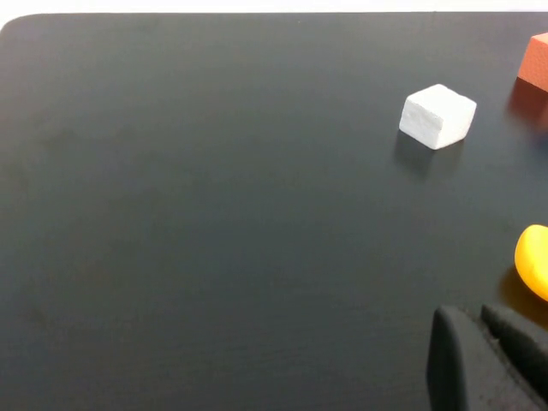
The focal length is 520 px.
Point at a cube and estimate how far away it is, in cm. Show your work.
Pixel: (437, 115)
Opposite edges: (405, 101), (466, 131)
Size in the image = √((466 - 405)² + (131 - 101)²) = 68 px
Actual size ≈ 4.7 cm
Depth = focal length · actual size / size in the image = 520 · 4.7 / 68 = 35.9 cm
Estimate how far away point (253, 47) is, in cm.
47.1
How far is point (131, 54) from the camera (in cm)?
44.7
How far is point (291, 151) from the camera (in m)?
0.339
